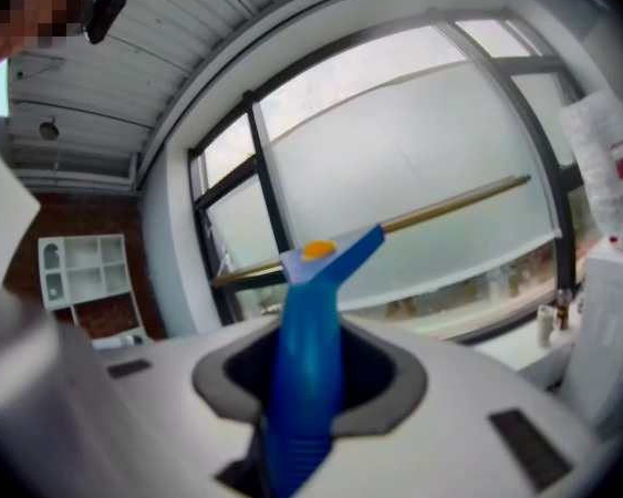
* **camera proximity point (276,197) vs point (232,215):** point (276,197)
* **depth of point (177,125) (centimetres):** 108
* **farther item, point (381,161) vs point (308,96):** point (308,96)
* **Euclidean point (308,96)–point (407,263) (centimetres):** 131
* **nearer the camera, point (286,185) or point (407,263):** point (407,263)
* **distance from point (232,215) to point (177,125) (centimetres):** 109
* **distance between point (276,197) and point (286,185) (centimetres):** 14
